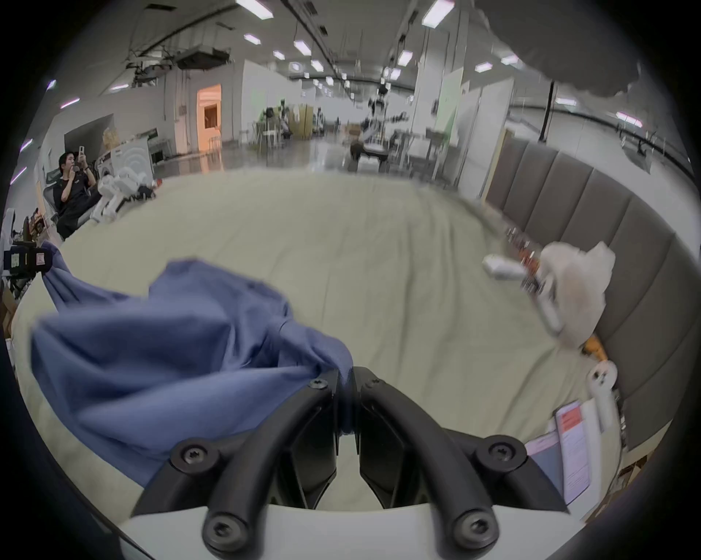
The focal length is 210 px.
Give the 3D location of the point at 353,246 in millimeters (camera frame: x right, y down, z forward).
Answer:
(6, -61, 365)

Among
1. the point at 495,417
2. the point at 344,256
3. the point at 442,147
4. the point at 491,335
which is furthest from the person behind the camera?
the point at 442,147

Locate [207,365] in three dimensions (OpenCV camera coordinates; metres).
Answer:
(-0.141, 0.083, 0.161)

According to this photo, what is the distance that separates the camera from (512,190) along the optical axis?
0.60m

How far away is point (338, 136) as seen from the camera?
17.406 feet

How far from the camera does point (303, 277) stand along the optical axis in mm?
293

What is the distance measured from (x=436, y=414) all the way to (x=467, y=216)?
60.2 cm

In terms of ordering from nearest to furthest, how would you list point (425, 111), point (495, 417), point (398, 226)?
point (495, 417)
point (398, 226)
point (425, 111)

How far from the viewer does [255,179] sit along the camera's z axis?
0.64 meters

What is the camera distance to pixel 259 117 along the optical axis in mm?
4453

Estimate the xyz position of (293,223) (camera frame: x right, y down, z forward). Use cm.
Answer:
(-11.9, -11.9, 41.0)

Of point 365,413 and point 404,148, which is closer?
point 365,413

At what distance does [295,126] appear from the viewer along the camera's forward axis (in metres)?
5.10

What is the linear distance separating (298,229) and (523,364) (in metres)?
0.45

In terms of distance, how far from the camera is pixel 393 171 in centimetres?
315.5

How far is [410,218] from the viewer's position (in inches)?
19.43

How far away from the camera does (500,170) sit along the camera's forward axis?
659 mm

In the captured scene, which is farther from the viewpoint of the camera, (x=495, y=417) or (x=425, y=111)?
(x=425, y=111)

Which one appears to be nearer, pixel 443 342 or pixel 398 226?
pixel 443 342

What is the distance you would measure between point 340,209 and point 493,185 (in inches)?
29.39

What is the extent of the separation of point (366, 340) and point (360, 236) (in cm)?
22.9

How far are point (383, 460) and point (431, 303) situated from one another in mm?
249
